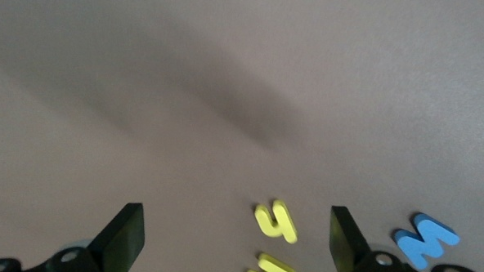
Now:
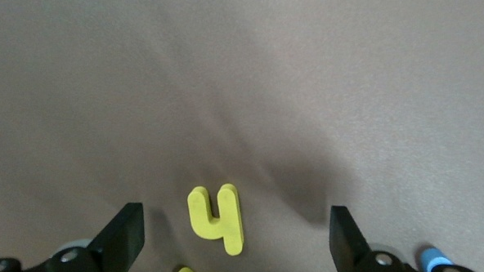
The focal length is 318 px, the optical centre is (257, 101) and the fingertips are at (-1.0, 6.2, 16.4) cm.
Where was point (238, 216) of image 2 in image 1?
[289, 219]
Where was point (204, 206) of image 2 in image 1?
[267, 218]
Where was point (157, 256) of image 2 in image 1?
[237, 247]
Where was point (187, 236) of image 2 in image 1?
[259, 234]
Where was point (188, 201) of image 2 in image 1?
[256, 216]
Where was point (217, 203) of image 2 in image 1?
[274, 215]
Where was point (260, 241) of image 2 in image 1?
[308, 230]
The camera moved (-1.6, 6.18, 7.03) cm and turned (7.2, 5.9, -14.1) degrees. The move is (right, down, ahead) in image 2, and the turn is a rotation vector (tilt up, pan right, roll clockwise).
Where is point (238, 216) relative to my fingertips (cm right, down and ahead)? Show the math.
Match in image 1: (289, 219)
Lens distortion: small
With the camera's turn undone = (289, 219) rotated by (-7.2, -5.9, 14.1) degrees = (221, 267)
Parallax in y = 267 - 216 = 51 px
Pixels from centre = 267 - 101 = 166 px
Depth = (focal length * move down - pixels from centre * move ahead) / parallax = (318 * 6.18 - 166 * 7.03) / 51 = (1965.24 - 1166.98) / 51 = 798.26 / 51 = 15.7 cm
Right of the camera = (x - centre x) * depth / focal length = (238 - 257) * 15.7 / 318 = -0.9 cm
Down from the camera = (y - centre y) * depth / focal length = (216 - 101) * 15.7 / 318 = 5.7 cm
From the fingertips = (right, down, depth) - fingertips = (-0.9, 5.7, 15.7) - (-1.0, 6.2, 16.4) = (0.1, -0.5, -0.7) cm
Would the fingertips close on that exact spot? yes
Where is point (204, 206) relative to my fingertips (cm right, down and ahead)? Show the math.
Match in image 1: (267, 218)
Lens distortion: small
With the camera's turn undone = (267, 218) rotated by (-7.2, -5.9, 14.1) degrees = (198, 261)
Parallax in y = 261 - 206 = 55 px
Pixels from centre = 261 - 101 = 160 px
Depth = (focal length * move down - pixels from centre * move ahead) / parallax = (318 * 6.18 - 160 * 7.03) / 55 = (1965.24 - 1124.8) / 55 = 840.44 / 55 = 15.3 cm
Right of the camera = (x - centre x) * depth / focal length = (204 - 257) * 15.3 / 318 = -2.6 cm
Down from the camera = (y - centre y) * depth / focal length = (206 - 101) * 15.3 / 318 = 5.1 cm
From the fingertips = (right, down, depth) - fingertips = (-2.6, 5.1, 15.3) - (-1.0, 6.2, 16.4) = (-1.6, -1.1, -1.1) cm
Would the fingertips close on that exact spot? maybe
